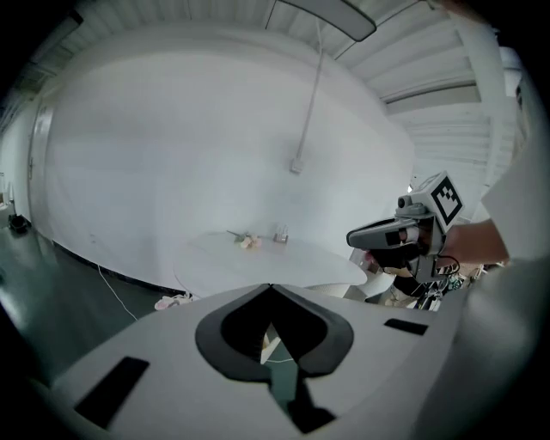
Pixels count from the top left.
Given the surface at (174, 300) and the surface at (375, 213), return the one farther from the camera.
The surface at (375, 213).
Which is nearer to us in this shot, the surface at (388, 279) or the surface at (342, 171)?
The surface at (342, 171).
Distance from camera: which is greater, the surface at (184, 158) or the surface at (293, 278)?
The surface at (184, 158).
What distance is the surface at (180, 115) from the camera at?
62.3 centimetres.
